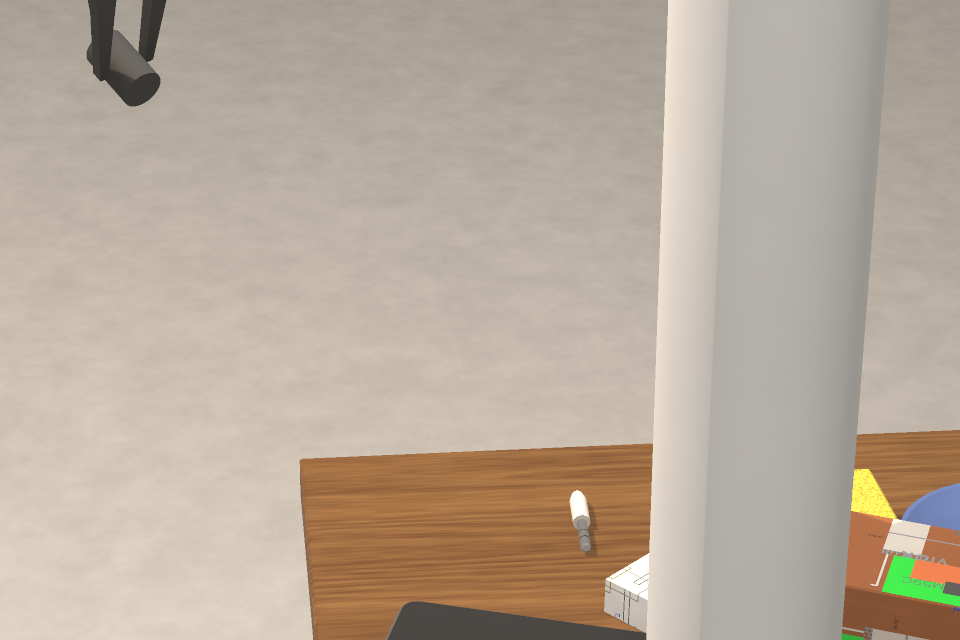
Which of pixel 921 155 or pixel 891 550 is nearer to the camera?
pixel 891 550

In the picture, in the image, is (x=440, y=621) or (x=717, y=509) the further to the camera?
(x=440, y=621)

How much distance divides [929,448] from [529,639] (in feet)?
1.188

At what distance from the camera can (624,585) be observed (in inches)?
51.89

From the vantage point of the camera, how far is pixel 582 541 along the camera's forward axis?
1.391 meters

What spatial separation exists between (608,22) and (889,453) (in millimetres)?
2801

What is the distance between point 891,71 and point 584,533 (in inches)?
108.88

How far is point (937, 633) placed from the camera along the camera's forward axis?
960mm

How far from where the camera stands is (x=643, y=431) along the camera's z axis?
2841 mm

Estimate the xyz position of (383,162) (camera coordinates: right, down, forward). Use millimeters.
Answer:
(-152, -249, 3612)

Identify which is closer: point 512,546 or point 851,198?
point 851,198

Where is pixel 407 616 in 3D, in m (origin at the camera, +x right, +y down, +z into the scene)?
(-0.042, 0.170, 1.314)

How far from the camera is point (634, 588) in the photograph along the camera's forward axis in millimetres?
1315

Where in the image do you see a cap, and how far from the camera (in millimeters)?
(129, 72), 1054 millimeters

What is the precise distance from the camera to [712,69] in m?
0.618

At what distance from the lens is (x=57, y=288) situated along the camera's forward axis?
3183mm

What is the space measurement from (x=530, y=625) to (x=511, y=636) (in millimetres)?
16

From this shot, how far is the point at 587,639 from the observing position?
1.296 m
